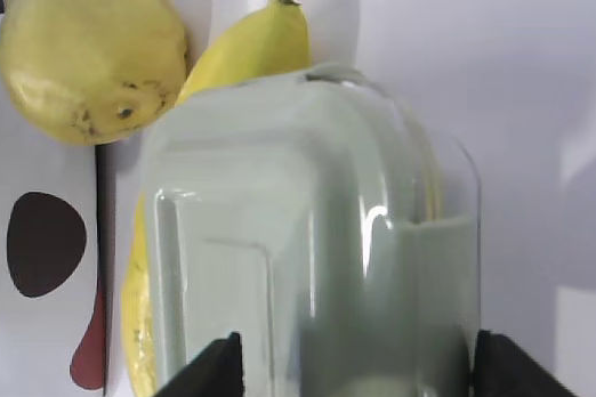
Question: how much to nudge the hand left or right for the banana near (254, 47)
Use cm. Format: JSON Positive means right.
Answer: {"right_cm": -2.9}

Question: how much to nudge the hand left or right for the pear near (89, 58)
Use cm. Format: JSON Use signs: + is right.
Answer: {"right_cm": -9.3}

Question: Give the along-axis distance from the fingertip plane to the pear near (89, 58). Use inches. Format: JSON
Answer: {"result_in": 4.6}

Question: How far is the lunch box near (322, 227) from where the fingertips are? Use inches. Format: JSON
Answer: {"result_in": 1.4}

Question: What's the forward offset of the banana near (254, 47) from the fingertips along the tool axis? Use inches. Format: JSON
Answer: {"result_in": 3.4}

